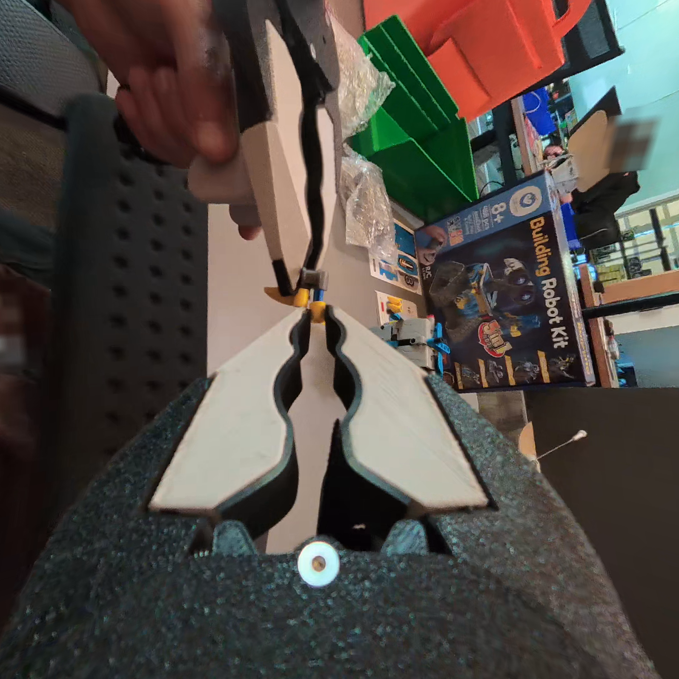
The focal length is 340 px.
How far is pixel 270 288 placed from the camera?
15.8 centimetres

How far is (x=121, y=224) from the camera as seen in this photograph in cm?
23.7

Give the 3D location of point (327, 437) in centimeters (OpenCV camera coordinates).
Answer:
(-1.6, 11.3, 39.4)

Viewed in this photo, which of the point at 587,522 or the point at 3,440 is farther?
the point at 587,522

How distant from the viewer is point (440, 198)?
0.638 m

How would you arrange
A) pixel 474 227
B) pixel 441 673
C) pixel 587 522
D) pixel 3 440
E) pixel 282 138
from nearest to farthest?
pixel 441 673
pixel 282 138
pixel 3 440
pixel 587 522
pixel 474 227

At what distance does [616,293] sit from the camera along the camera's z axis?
100.30 inches

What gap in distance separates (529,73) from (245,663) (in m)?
0.895

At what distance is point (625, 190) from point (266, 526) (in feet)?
9.863

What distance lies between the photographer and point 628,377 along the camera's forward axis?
2.607 meters

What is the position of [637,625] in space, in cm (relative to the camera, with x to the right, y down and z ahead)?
(37.9, 36.6, 45.5)

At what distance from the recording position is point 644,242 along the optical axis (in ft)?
14.533

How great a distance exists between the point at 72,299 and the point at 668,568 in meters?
0.723

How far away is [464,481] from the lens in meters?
0.069

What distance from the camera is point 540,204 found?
536 mm

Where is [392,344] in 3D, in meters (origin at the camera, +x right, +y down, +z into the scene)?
(0.059, 0.005, 0.395)

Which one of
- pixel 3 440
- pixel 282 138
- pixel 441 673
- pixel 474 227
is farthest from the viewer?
pixel 474 227

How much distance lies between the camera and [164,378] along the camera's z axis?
0.798 ft

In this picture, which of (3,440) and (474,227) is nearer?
(3,440)

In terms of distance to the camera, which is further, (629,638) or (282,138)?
(282,138)

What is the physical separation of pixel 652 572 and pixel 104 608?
667mm

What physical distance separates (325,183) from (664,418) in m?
0.623

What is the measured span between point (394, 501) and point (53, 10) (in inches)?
16.13
